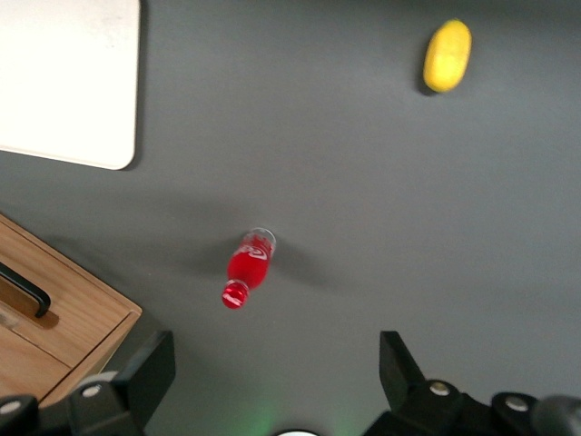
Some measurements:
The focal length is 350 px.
more distant: the spot at (62, 107) or the spot at (160, 406):
spot at (160, 406)
depth to the spot at (342, 322) (inches):
24
the spot at (546, 120) distance from lens (inches):
20
the spot at (225, 133) depth from viewpoint (inches):
21
distance from camera to the spot at (78, 110) (inches):
21
the spot at (34, 280) depth from viewpoint (inches):
20
spatial distance the spot at (62, 107) to the spot at (342, 322) (inches):
22
distance the spot at (160, 406) to the spot at (78, 110) (inches):
22
